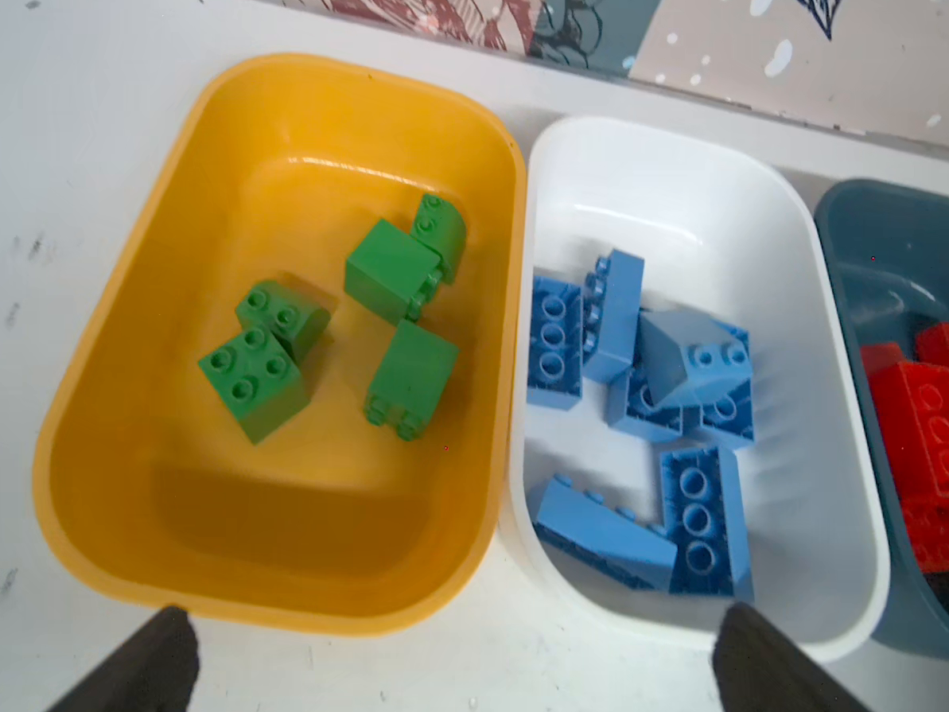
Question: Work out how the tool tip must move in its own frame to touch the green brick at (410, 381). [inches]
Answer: left 0.7 inches, down 1.8 inches and forward 5.9 inches

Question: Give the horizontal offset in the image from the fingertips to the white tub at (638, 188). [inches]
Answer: right 4.7 inches

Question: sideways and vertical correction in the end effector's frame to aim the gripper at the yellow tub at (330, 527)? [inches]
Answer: left 2.1 inches and down 4.0 inches

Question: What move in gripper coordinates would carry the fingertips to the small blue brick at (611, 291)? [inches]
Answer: right 3.5 inches, down 1.1 inches and forward 8.1 inches

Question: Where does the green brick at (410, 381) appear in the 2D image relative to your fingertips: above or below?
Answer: above

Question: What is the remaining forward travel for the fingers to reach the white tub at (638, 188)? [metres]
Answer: 0.271 metres

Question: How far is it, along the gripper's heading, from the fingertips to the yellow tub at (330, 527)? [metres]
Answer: 0.119 metres

